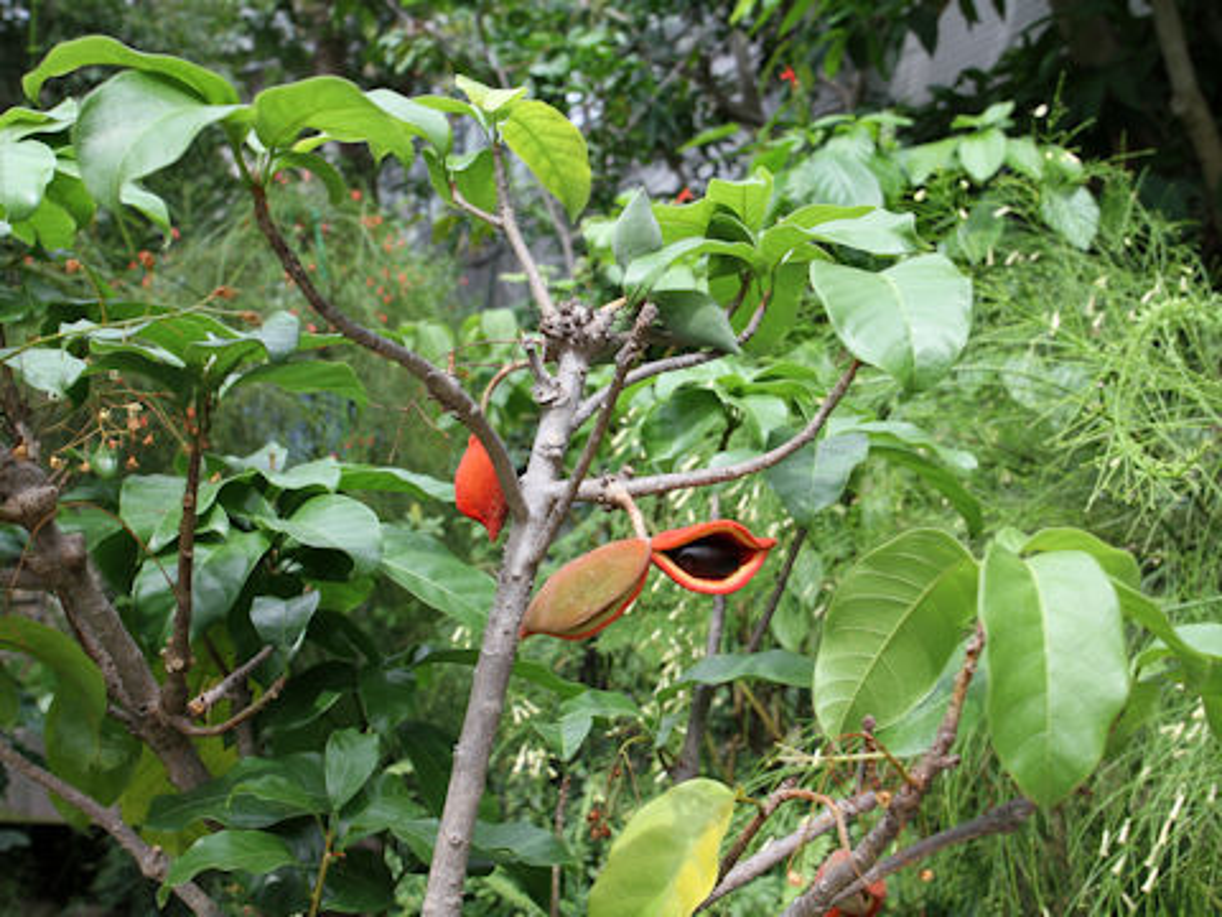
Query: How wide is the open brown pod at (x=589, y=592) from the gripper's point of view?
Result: 3.8 centimeters
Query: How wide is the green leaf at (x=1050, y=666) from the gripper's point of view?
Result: 6.2 centimeters
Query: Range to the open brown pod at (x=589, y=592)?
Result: 83.6 centimeters
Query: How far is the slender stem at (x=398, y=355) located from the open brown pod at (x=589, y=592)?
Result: 15.9 centimeters
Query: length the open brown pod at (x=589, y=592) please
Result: 7.8 centimeters
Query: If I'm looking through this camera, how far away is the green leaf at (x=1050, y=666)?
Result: 73.0 centimeters
